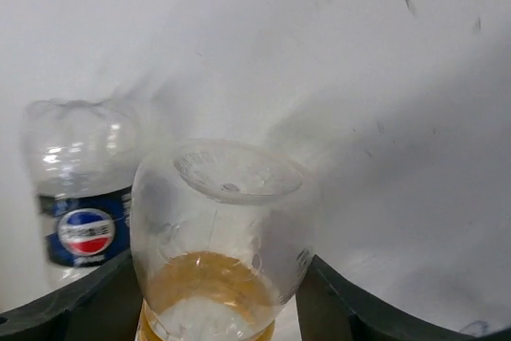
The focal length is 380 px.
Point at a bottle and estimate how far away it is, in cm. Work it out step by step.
Pixel: (83, 145)
Opposite edges: (37, 196), (130, 187)
Apparent size = √((130 − 37)² + (196 − 187)²) = 93 px
True size ≈ 4.8 cm
Depth = focal length × true size / apparent size = 380 × 4.8 / 93 = 19.6 cm
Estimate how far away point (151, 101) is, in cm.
22.7
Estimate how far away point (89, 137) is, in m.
0.187
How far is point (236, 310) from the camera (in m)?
0.124
